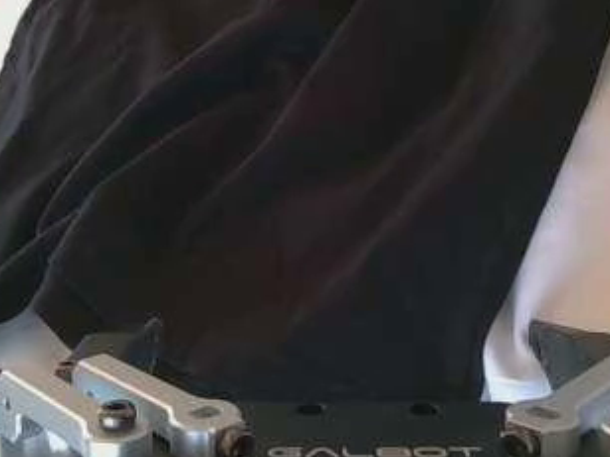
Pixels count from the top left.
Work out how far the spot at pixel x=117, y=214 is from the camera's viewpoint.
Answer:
The z-distance from the camera to the spot at pixel x=117, y=214 is 34.2cm.
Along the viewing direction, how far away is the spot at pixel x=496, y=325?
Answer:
From the lens, the spot at pixel x=496, y=325 is about 23.9cm away.
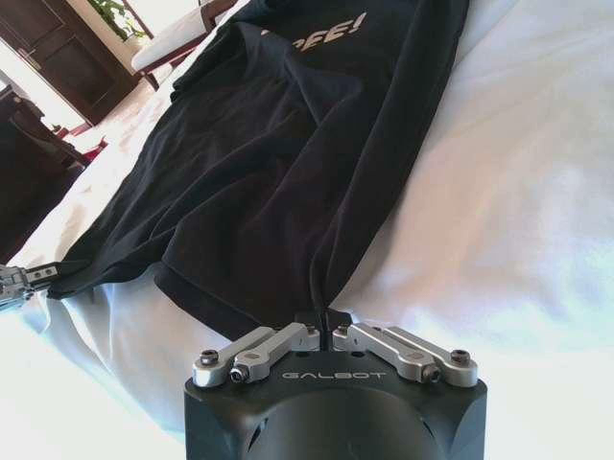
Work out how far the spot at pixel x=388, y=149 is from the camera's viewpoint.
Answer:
The z-distance from the camera to the spot at pixel x=388, y=149 is 26.9cm.
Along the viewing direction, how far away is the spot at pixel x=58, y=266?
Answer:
From the lens, the spot at pixel x=58, y=266 is about 40.9cm away.
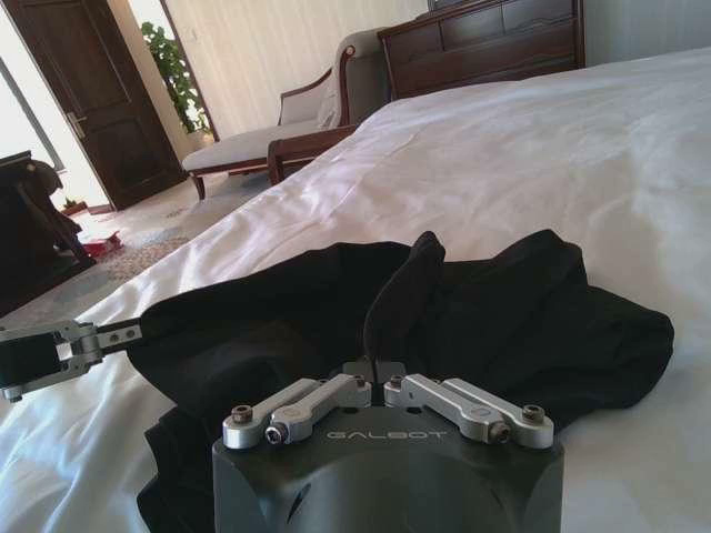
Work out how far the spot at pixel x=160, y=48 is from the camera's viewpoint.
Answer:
The z-distance from the camera to the spot at pixel x=160, y=48 is 452.3cm.
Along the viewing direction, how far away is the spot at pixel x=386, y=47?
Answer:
From the lens, the spot at pixel x=386, y=47 is about 275.7cm away.
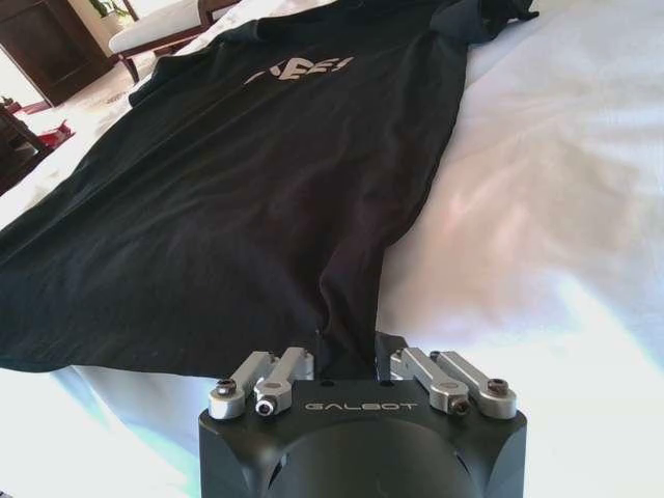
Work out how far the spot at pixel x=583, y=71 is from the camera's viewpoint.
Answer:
The z-distance from the camera to the spot at pixel x=583, y=71 is 33.1cm.
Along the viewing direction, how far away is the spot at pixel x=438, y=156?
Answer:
From the lens, the spot at pixel x=438, y=156 is about 32.3cm away.
